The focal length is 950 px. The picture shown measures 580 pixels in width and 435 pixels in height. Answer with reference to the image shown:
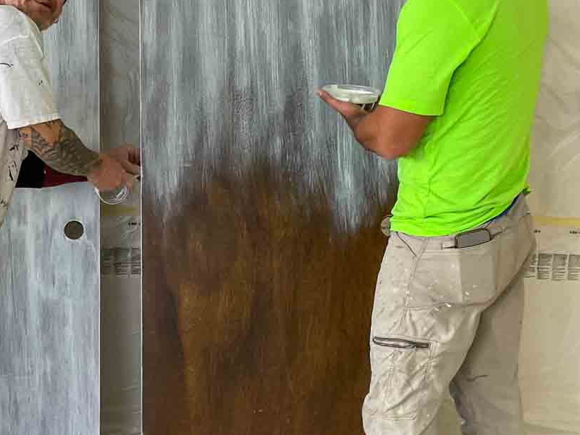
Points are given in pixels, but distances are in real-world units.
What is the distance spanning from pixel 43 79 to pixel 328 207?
825mm

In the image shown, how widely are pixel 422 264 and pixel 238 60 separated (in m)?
0.73

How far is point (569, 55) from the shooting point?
2.80m

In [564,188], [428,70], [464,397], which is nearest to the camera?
[428,70]

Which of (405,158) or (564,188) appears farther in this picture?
(564,188)

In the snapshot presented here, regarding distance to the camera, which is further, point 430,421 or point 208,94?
point 208,94

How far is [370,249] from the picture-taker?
7.93 ft

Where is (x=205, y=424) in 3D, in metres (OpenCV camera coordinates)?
(-0.21, 0.52, 2.38)

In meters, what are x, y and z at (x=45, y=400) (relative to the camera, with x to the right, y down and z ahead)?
(-0.61, 0.45, 2.34)

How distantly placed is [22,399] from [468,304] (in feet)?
3.68

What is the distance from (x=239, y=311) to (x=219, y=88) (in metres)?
0.55

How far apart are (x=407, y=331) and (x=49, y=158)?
32.4 inches

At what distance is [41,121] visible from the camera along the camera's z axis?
6.10 ft

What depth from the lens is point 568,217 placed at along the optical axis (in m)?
2.89

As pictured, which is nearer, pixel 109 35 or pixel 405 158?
pixel 405 158

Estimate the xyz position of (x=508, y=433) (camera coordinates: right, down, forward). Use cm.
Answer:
(50, 50, 224)

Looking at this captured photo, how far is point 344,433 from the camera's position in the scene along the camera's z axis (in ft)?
8.04

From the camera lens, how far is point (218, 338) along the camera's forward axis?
2369mm

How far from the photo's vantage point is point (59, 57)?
234cm

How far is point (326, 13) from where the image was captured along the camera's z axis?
236 centimetres

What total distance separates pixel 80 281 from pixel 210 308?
33cm

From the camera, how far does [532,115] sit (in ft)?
6.90

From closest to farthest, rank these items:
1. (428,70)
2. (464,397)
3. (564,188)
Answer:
(428,70) → (464,397) → (564,188)
